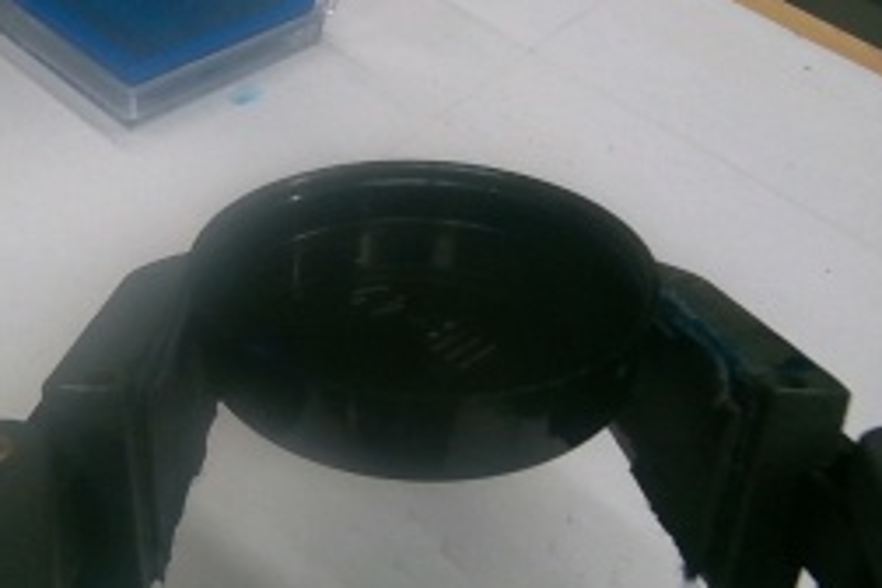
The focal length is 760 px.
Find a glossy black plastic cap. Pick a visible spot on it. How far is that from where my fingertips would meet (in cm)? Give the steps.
Where the fingertips would meet: at (405, 334), depth ≈ 11.2 cm
Glossy black plastic cap: at (425, 292), depth ≈ 9.3 cm
Forward = object depth − fingertip depth = 9.3 − 11.2 = -1.9 cm
Right of the fingertips ≈ 0.1 cm
Down from the fingertips ≈ -0.6 cm
Total distance = √(forward² + right² + down²) = √((-1.9)² + 0.1² + (-0.6)²) = 2.0 cm
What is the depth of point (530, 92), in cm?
27.8
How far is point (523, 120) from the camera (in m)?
0.264
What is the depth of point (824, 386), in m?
0.069
